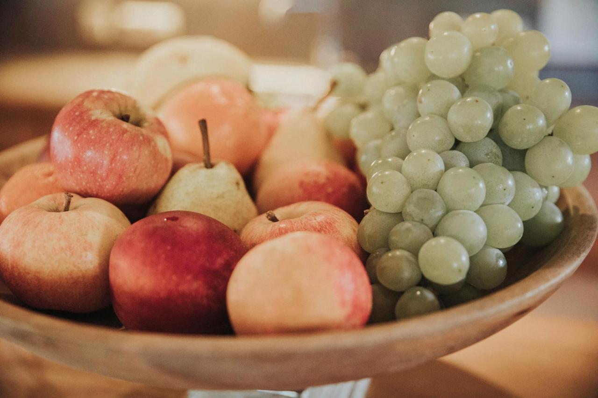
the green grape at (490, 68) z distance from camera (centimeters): 37
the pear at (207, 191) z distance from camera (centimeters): 40
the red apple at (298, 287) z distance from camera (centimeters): 29
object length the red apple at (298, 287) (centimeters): 6
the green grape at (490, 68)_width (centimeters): 2
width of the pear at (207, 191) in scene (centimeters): 5
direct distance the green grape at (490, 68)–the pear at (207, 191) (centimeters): 17
